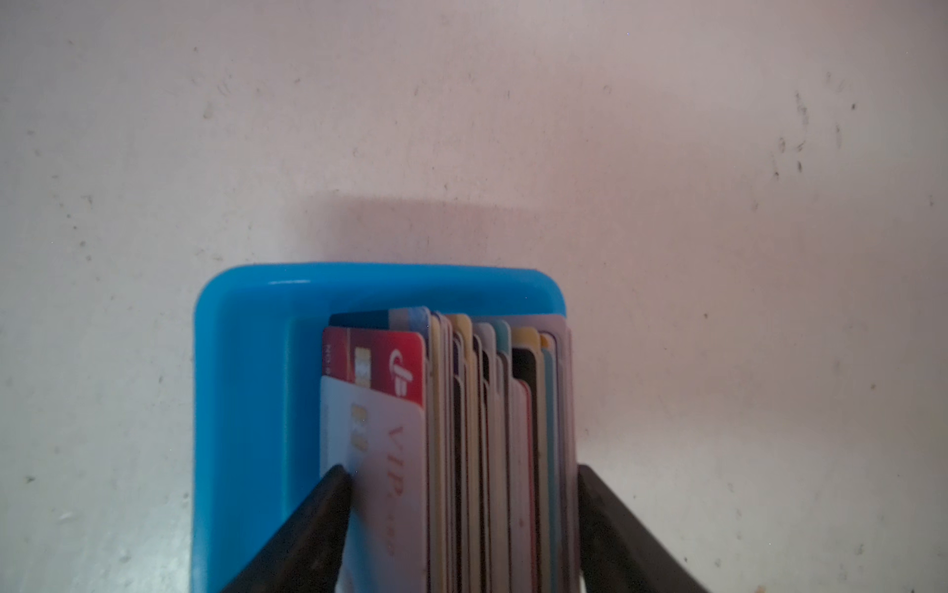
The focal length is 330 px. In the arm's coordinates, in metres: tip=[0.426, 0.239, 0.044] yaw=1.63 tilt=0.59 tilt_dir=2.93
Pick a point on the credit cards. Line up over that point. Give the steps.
Credit cards: at (462, 410)
Where the gripper would land: (450, 485)
Gap right in the picture ≈ 0.000 m
Gap up in the picture ≈ 0.022 m
Picture right, in the arm's axes = (cos(yaw), sin(yaw)) = (cos(1.63), sin(1.63)) = (-0.059, 0.998)
Picture up, in the arm's axes = (-sin(yaw), cos(yaw)) = (-0.998, -0.059)
Move = gap right * picture right + gap up * picture up = 0.000 * (-0.059, 0.998) + 0.022 * (-0.998, -0.059) = (-0.022, -0.001) m
Goal = tip + move = (0.426, 0.239) + (-0.022, -0.001) = (0.404, 0.238) m
Distance to move = sqrt((-0.022)^2 + (-0.001)^2) = 0.022 m
Lined up to begin with (within 0.02 m)? 0.022 >= 0.02, so no
